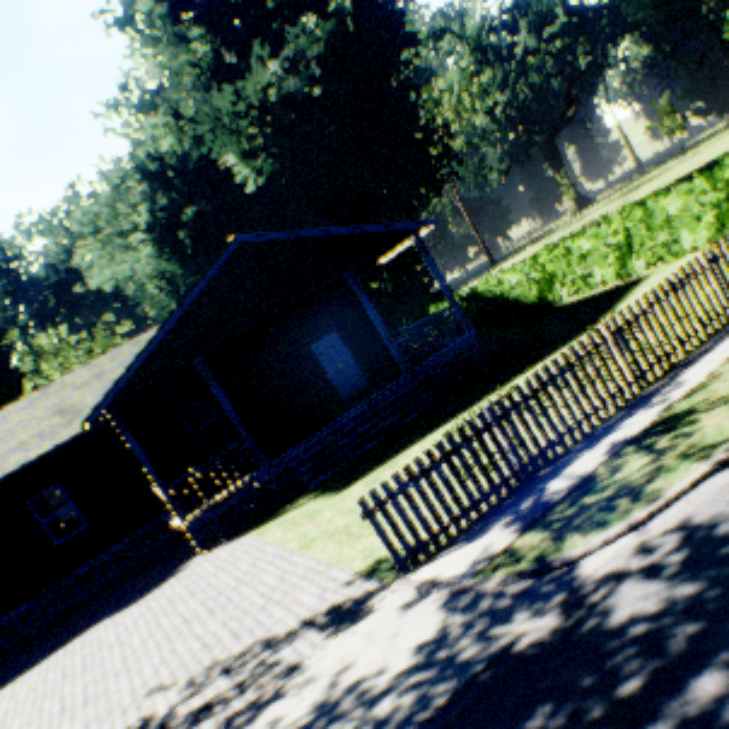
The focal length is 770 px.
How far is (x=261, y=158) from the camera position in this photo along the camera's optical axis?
36346 millimetres

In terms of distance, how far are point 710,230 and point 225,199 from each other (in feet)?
85.1

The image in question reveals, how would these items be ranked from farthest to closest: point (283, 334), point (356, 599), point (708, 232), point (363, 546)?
1. point (283, 334)
2. point (708, 232)
3. point (363, 546)
4. point (356, 599)

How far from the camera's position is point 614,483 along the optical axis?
29.2ft

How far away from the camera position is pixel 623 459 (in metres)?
9.44

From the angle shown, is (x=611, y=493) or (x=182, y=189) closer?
(x=611, y=493)

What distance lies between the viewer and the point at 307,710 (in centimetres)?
813

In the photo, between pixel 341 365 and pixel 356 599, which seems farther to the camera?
pixel 341 365

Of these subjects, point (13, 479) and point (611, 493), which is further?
point (13, 479)

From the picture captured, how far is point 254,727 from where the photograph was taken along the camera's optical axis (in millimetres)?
8596

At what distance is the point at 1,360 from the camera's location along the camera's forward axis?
59592 mm

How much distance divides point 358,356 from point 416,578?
18.2 m

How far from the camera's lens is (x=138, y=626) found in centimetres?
1700

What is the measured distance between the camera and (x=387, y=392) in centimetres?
2228

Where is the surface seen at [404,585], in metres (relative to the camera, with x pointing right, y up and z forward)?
(0.55, -2.88, 9.86)

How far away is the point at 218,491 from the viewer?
2287 centimetres

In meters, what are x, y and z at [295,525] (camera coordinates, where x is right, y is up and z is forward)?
(-1.49, -3.68, 17.55)

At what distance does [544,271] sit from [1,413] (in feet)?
64.0

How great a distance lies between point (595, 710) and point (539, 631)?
1.51 meters

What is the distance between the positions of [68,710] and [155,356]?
30.1ft

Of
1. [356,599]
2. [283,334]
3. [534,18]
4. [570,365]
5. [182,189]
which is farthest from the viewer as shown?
[534,18]

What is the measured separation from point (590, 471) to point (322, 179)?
32.3 metres

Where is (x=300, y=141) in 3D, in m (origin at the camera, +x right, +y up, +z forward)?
(-2.57, 9.51, 34.33)
